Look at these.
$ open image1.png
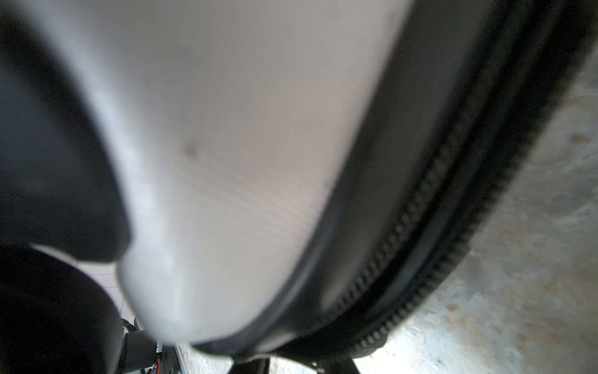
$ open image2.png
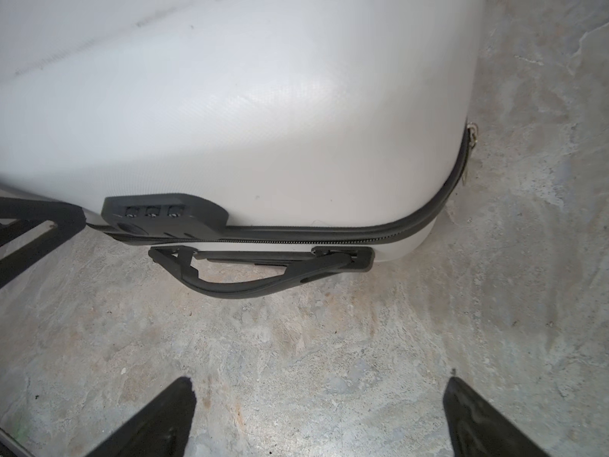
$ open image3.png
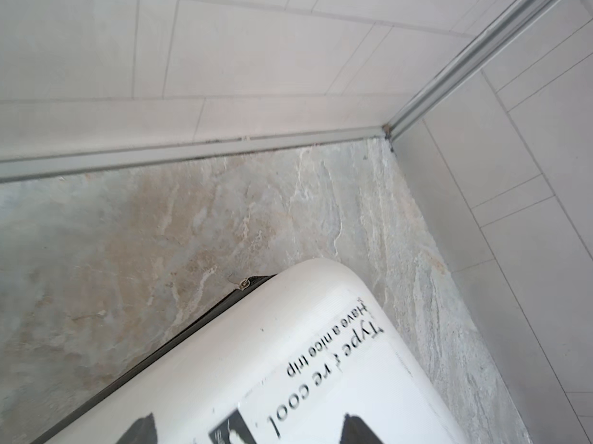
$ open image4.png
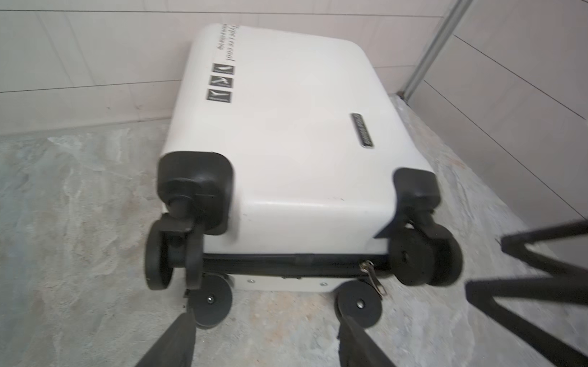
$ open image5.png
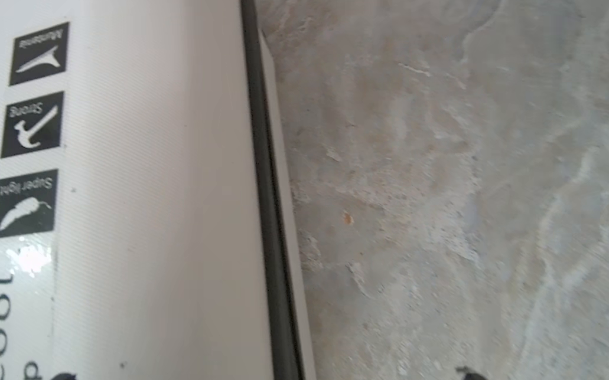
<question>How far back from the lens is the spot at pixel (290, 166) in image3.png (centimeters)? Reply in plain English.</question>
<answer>The spot at pixel (290, 166) in image3.png sits about 56.3 centimeters away.</answer>
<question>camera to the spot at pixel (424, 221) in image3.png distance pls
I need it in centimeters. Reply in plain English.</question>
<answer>It's 69.9 centimeters away.</answer>
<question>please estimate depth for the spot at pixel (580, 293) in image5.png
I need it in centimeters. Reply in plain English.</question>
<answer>Somewhere near 28.5 centimeters.</answer>
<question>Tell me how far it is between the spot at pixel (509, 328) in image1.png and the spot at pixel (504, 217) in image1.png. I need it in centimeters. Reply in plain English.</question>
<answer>Just about 5.0 centimeters.</answer>
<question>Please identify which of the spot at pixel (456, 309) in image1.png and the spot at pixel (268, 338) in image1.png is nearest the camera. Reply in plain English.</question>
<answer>The spot at pixel (268, 338) in image1.png.</answer>
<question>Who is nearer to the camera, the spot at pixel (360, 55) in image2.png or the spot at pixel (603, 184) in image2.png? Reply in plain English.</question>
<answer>The spot at pixel (360, 55) in image2.png.</answer>
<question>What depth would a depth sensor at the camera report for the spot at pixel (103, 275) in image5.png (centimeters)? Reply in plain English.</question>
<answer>Maybe 12.5 centimeters.</answer>
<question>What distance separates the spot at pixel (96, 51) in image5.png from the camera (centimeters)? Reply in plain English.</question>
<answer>It's 13.9 centimeters away.</answer>
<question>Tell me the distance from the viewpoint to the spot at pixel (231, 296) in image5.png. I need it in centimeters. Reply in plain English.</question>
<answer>Looks like 16.0 centimeters.</answer>
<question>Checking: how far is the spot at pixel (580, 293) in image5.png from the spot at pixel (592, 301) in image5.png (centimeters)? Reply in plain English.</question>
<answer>That's roughly 0.8 centimeters.</answer>
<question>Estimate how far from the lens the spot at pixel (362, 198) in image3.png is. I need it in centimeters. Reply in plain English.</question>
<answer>It's about 62.7 centimeters away.</answer>
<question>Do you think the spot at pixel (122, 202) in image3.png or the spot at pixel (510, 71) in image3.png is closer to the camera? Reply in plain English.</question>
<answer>The spot at pixel (122, 202) in image3.png, I think.</answer>
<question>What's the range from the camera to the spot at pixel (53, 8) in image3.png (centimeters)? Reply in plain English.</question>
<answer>27.3 centimeters, roughly.</answer>
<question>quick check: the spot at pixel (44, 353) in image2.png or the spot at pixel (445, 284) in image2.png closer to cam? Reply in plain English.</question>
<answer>That's the spot at pixel (445, 284) in image2.png.</answer>
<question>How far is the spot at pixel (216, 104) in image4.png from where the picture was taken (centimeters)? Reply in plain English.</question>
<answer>It's roughly 25.4 centimeters from the lens.</answer>
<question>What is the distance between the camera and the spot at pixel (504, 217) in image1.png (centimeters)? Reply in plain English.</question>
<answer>10.8 centimeters.</answer>
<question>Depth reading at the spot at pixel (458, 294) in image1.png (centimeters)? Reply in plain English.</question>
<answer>I'd say 11.6 centimeters.</answer>
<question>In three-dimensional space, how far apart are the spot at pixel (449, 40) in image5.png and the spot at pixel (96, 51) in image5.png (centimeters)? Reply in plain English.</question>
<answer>The distance is about 28.3 centimeters.</answer>
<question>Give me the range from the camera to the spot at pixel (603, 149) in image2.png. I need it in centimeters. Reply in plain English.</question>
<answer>About 21.3 centimeters.</answer>
